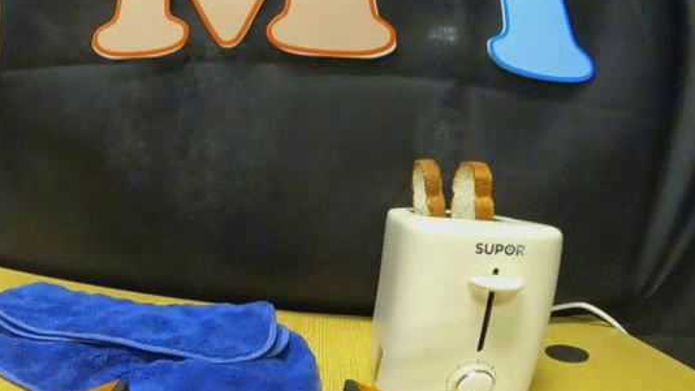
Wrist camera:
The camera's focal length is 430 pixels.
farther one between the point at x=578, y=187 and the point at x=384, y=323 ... The point at x=578, y=187
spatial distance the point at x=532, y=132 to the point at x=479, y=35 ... 15 centimetres
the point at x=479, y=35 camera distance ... 50 centimetres
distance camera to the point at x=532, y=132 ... 51 centimetres
